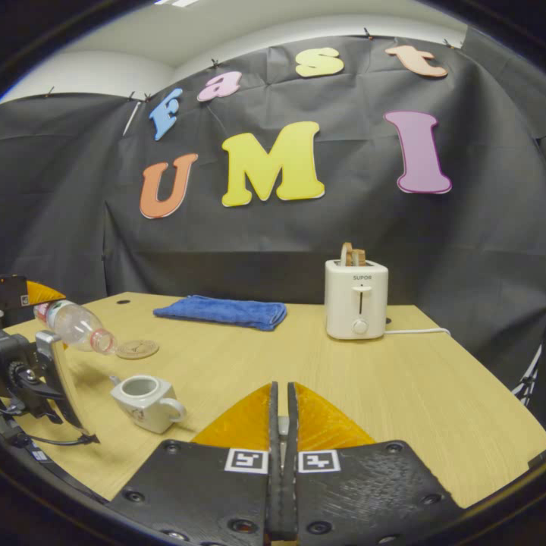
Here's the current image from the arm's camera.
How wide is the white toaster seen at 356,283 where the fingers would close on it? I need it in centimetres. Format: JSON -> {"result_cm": 11.8}
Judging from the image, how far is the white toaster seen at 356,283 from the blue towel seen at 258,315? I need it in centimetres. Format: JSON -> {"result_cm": 24.8}
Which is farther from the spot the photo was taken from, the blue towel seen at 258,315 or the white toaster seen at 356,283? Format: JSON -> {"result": "blue towel"}
